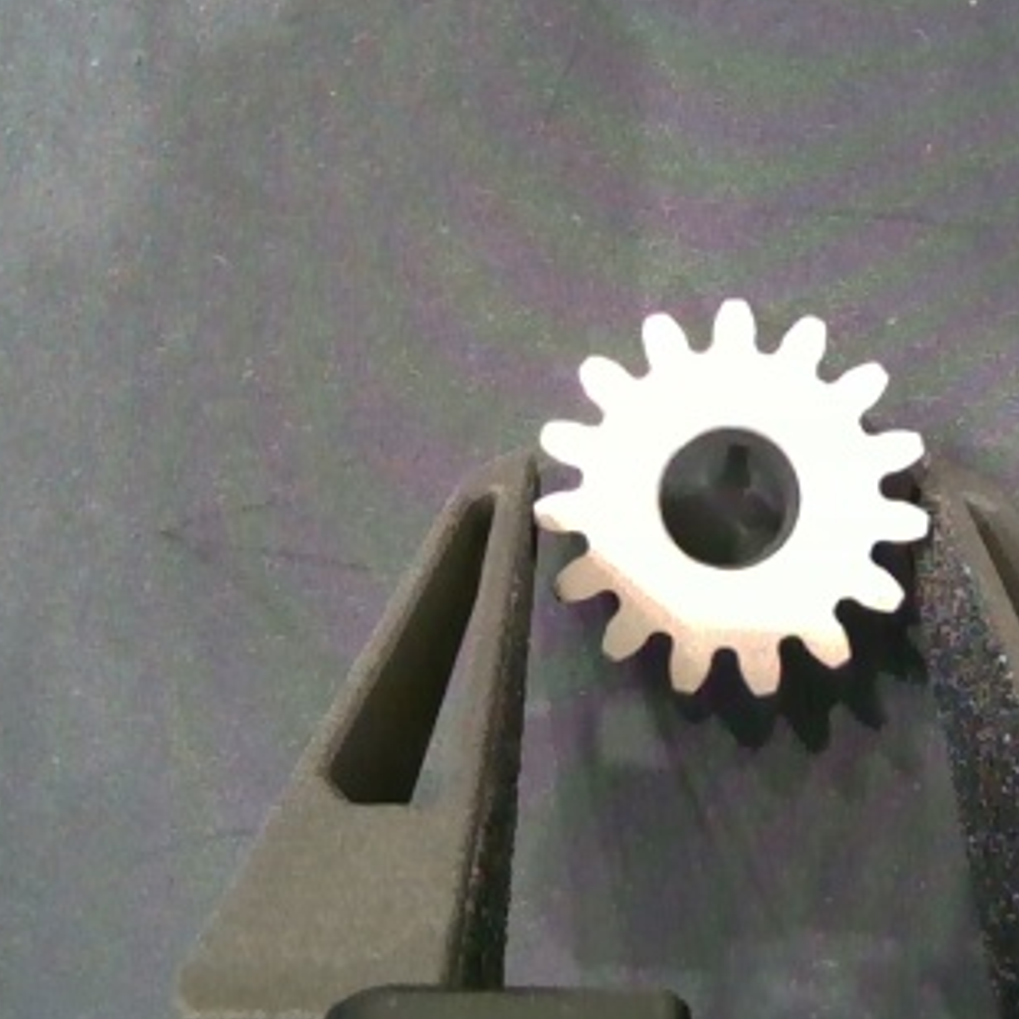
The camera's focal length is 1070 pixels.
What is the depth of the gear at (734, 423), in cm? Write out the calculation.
Physical span ≈ 3.7 cm
Opposite edges: (725, 645), (740, 298)
Span in pixels = √((740 − 725)² + (645 − 298)²) = 347 px
Depth = focal length × physical span ÷ span in pixels = 1070 × 3.7 ÷ 347 = 11.4 cm
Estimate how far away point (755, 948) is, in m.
0.139
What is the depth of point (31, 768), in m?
0.143
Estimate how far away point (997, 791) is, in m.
0.092
